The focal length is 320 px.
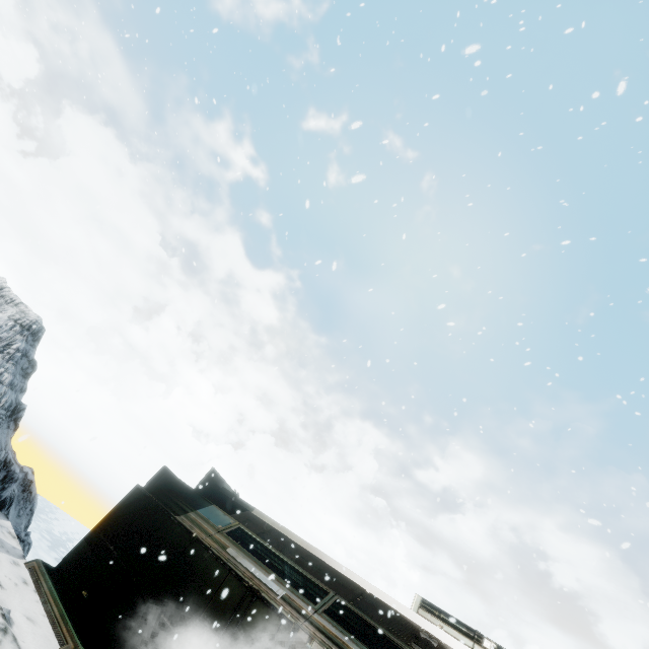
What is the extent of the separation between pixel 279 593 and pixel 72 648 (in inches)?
169

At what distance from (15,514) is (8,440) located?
3156mm

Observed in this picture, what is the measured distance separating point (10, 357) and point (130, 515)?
7.06m

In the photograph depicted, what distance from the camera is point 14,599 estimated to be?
7.04 metres

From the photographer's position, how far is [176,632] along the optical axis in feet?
22.9

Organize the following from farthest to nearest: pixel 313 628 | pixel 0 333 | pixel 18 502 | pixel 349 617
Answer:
pixel 18 502, pixel 0 333, pixel 349 617, pixel 313 628

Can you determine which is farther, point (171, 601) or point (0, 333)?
point (0, 333)

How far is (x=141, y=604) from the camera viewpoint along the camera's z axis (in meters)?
7.67

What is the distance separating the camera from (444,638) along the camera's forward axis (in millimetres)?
7855

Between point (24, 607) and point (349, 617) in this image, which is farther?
point (349, 617)

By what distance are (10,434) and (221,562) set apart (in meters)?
9.65

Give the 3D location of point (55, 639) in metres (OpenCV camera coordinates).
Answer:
(-5.69, 6.66, 6.86)

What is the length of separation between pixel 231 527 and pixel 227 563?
1773 mm

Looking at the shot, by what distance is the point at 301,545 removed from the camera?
10648 millimetres

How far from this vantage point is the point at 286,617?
6582 millimetres

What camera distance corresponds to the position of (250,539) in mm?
13641

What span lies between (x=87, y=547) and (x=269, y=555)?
646 centimetres

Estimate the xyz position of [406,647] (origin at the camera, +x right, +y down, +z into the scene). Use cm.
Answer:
(164, 647, 650)

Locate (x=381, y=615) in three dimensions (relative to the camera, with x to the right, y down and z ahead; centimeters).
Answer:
(142, 722, 806)

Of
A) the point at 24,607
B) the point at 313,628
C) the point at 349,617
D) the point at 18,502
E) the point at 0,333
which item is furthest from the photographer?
the point at 18,502

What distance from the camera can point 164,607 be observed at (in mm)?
7453

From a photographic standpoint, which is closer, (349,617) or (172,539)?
(172,539)

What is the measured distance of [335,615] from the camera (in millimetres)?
10953
